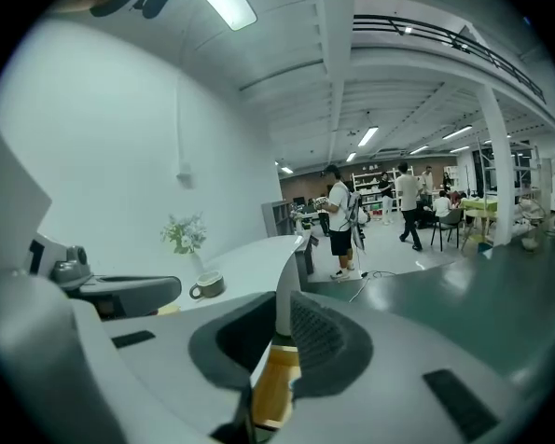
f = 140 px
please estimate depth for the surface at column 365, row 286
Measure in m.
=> 1.253 m
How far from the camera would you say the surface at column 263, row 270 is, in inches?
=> 23.2 in
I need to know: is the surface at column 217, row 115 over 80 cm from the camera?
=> Yes
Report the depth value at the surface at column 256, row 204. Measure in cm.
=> 160.3 cm
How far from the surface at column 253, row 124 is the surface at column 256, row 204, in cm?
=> 117.6 cm
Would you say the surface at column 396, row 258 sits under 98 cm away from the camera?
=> No
